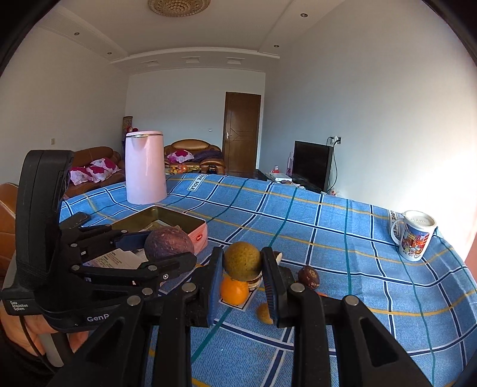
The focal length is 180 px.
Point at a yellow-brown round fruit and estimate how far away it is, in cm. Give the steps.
Location: (242, 263)
Endpoints: (242, 241), (242, 281)
Size in pixels = 281 - 241 = 40 px
True size: about 2.5 cm
Distance = focal length * true size / size in pixels = 180 * 2.5 / 40 = 11.2 cm
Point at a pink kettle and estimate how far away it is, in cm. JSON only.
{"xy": [145, 147], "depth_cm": 44.6}
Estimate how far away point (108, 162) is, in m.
2.391
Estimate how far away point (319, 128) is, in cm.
187.6
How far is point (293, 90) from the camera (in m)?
2.433
